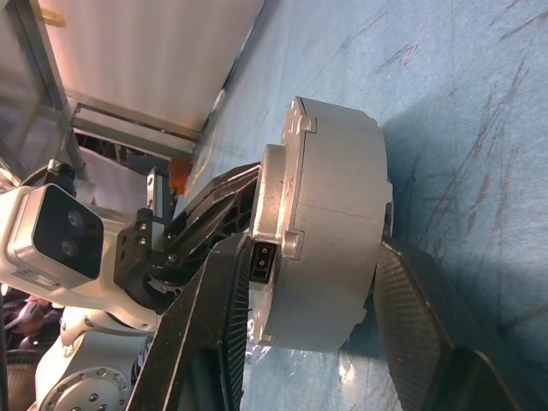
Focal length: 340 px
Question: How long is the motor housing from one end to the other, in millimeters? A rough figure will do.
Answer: In the real world, the longest dimension of the motor housing is about 86mm.

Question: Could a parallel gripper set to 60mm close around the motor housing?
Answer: yes

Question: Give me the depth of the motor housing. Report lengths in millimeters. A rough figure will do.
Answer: The motor housing has a depth from the camera of 93mm.

